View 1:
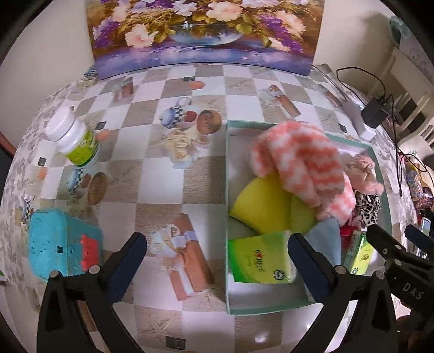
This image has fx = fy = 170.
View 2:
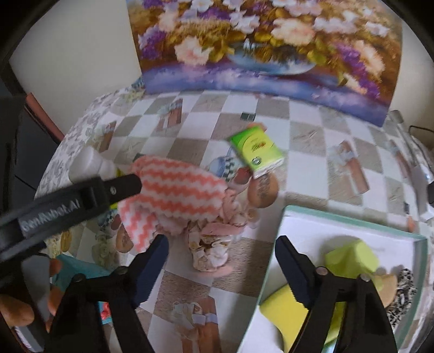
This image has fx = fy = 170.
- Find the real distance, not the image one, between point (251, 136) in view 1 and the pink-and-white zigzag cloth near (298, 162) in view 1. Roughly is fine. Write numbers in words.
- Ten centimetres.
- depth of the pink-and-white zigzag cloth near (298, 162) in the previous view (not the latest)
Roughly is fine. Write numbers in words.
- Fifteen centimetres.
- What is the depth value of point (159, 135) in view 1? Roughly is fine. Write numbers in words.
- Twenty-four centimetres.
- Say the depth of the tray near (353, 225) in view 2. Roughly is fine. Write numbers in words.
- Fifteen centimetres.
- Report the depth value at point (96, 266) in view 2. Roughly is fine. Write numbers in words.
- Sixteen centimetres.
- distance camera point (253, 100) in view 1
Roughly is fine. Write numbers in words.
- Twenty-seven centimetres.
